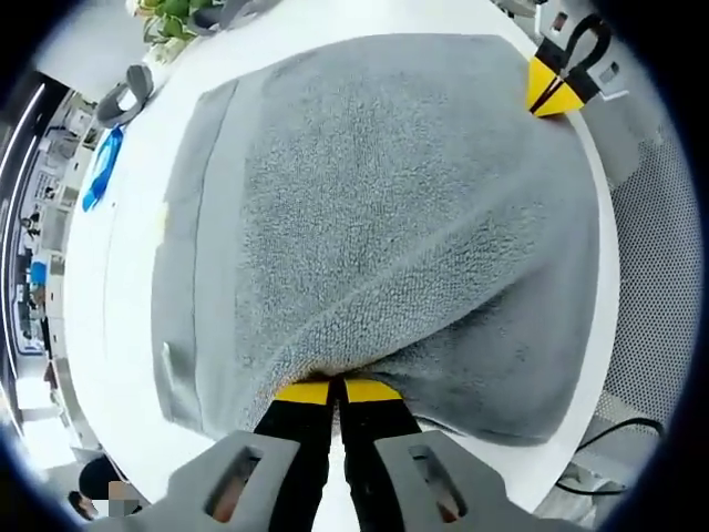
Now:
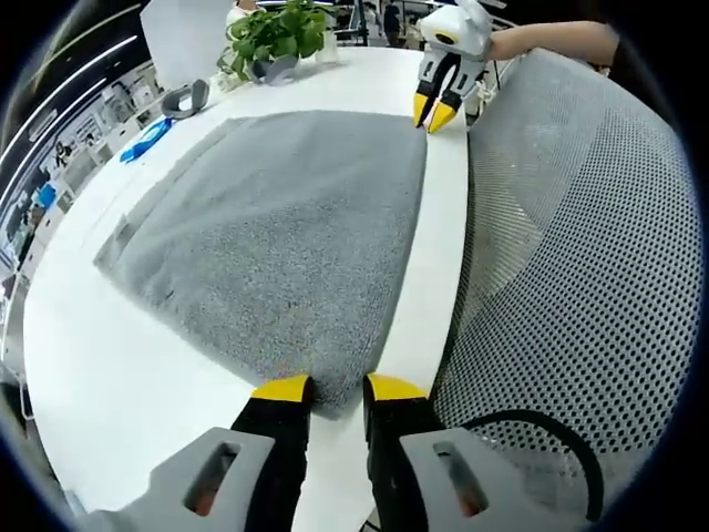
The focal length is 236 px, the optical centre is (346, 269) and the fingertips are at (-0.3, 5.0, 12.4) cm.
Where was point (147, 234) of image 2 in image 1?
[211, 347]
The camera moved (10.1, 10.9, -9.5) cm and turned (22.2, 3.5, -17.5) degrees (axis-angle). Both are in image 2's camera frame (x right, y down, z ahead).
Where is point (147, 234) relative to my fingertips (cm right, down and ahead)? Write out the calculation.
Same point in image 1: (211, 347)
Lens distortion: too large to triangulate
Estimated depth ≈ 20.0 cm
Right of the camera ≈ -23.4 cm
Down from the camera ≈ -4.2 cm
Offset = (right, down, depth) - fingertips = (-23.4, -4.2, 20.0) - (-0.3, 5.0, 12.4) = (-23.1, -9.2, 7.6) cm
Is that point where the fingertips would close? no
